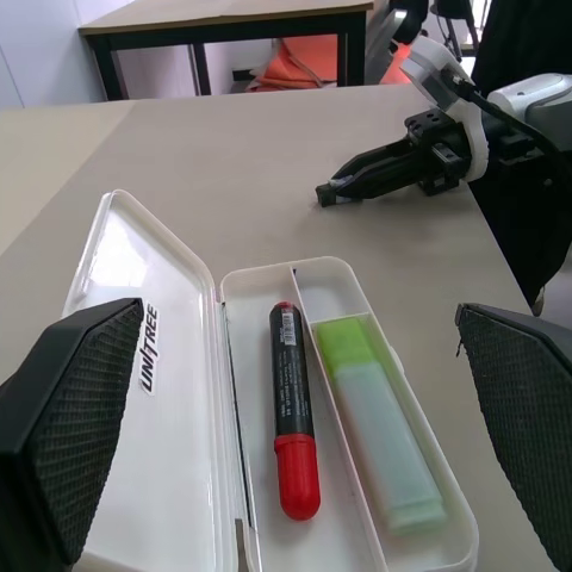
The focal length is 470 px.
If the wrist camera rolled 180 degrees about its lens axis, on which side of the red marker @ (294, 446) would the pale mint-green marker @ (403, 485) appear, left or right? -> left
An arrow in the image starts at the red marker @ (294, 446) and ends at the pale mint-green marker @ (403, 485). Ignoring vertical movement, which way does it point, left or right? -> right
